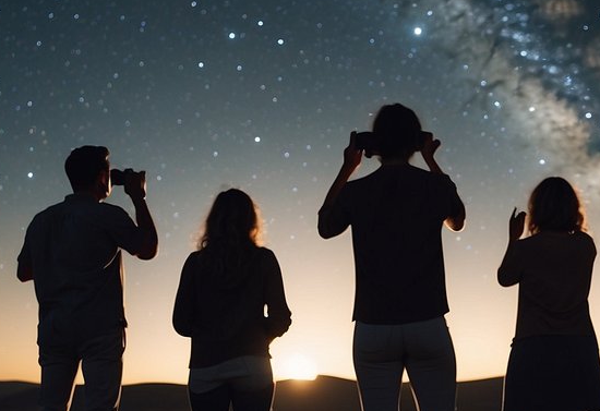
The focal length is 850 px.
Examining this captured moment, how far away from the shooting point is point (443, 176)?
4.46 m

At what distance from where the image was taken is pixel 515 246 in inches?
192

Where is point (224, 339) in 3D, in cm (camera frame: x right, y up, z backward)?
(-42, -76, -487)

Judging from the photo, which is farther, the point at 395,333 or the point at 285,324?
the point at 285,324

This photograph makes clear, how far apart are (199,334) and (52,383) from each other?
0.94 meters

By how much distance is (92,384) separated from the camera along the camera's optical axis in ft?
16.8

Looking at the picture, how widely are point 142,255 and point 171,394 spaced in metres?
66.3

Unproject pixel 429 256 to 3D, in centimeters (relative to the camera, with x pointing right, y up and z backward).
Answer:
(65, -26, -423)

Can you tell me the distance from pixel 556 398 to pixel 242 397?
1.76 metres

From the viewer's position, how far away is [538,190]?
4.94 metres

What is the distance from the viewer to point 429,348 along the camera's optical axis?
409 cm

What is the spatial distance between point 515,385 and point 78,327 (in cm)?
255

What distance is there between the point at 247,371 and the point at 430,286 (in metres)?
1.23

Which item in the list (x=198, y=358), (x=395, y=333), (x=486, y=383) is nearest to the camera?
(x=395, y=333)

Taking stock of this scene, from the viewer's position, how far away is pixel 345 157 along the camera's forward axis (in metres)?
4.64

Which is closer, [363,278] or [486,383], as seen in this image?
[363,278]

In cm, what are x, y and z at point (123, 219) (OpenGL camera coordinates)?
(-103, -9, -523)

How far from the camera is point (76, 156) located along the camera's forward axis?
5361mm

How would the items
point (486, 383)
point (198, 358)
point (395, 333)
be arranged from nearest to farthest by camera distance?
1. point (395, 333)
2. point (198, 358)
3. point (486, 383)

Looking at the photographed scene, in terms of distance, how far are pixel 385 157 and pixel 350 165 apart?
0.24m

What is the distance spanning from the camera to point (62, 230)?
17.2 ft

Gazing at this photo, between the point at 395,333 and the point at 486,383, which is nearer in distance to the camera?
the point at 395,333

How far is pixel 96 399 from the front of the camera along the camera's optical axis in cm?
508
